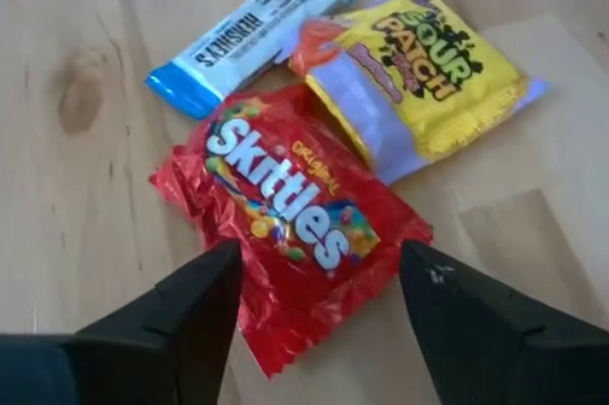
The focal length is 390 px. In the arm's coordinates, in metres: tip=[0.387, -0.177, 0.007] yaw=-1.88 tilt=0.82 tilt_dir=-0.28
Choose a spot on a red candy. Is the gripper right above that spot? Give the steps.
Red candy: at (271, 188)
Where the gripper would land: (325, 262)
Offset right in the picture: about -0.015 m
Offset up in the picture: about 0.021 m
Picture right, in the arm's axes = (cos(yaw), sin(yaw)) = (cos(-1.88), sin(-1.88)) = (-0.304, -0.953)
Picture up, in the arm's axes = (-sin(yaw), cos(yaw)) = (0.953, -0.304)
Move = offset right * picture right + offset up * picture up = -0.015 * (-0.304, -0.953) + 0.021 * (0.953, -0.304) = (0.025, 0.008) m
Target = tip + move = (0.387, -0.177) + (0.025, 0.008) = (0.412, -0.169) m
Length of the move = sqrt(0.025^2 + 0.008^2) = 0.026 m
Lined up (within 0.02 m)? 0.026 >= 0.02, so no
